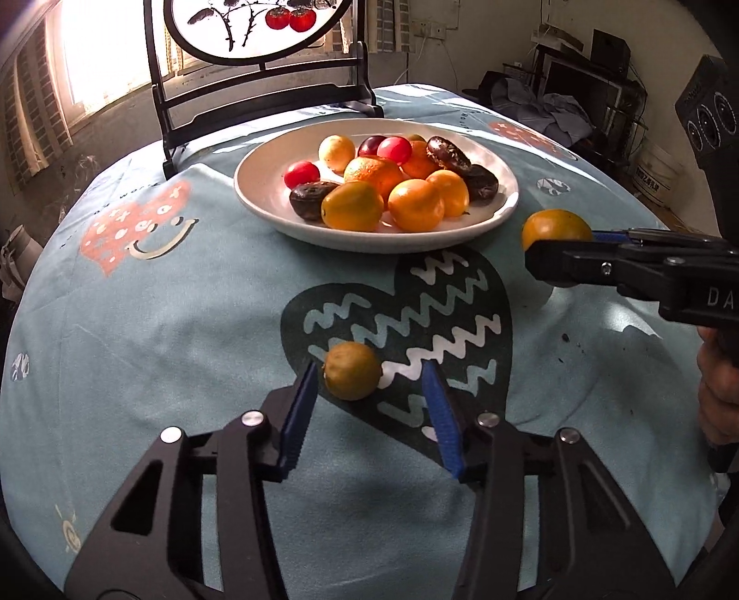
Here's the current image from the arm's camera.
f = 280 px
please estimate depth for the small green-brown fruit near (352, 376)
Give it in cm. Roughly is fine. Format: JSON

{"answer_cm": 12}

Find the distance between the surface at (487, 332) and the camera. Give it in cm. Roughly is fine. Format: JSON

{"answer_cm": 16}

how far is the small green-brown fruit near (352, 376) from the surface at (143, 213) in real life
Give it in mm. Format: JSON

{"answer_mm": 295}

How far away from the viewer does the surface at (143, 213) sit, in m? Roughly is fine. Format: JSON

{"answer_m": 0.23}

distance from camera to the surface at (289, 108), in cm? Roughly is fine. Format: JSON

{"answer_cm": 39}

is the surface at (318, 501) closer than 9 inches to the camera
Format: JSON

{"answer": true}

